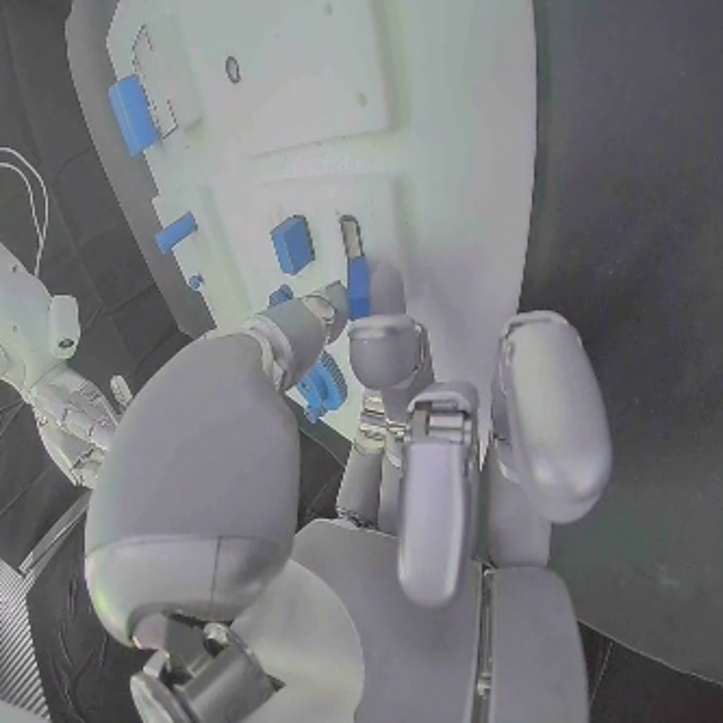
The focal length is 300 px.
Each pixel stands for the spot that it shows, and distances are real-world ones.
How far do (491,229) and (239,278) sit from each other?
0.227m

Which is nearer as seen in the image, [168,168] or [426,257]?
[426,257]

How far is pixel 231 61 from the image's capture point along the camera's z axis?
110 mm

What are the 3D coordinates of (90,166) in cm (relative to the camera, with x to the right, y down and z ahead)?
(-89.3, -53.7, 62.2)

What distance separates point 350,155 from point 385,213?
1.07 inches

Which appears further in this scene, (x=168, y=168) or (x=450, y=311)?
(x=168, y=168)

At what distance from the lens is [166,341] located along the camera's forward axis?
114.9 cm

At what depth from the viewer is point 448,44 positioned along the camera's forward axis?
0.228 feet

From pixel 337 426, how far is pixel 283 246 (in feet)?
0.646

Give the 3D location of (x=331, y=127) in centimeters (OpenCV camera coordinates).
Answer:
(-1.1, -7.7, 10.5)

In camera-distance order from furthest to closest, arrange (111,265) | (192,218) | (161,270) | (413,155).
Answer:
(111,265) → (161,270) → (192,218) → (413,155)

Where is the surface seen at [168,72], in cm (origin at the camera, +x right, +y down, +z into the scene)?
(-12.1, -15.3, 12.7)

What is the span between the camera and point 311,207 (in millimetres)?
139

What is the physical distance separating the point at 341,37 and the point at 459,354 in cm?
12.4

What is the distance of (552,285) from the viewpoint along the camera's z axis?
3.94 inches

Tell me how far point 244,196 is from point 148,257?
523 mm

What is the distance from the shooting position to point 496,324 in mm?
120

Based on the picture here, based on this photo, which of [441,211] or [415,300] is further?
[415,300]

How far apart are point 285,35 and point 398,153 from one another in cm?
6.3

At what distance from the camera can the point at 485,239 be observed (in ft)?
0.335

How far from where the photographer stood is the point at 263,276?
0.229 m

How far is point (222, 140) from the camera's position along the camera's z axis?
0.514 ft

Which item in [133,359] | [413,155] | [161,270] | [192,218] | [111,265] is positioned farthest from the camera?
[133,359]
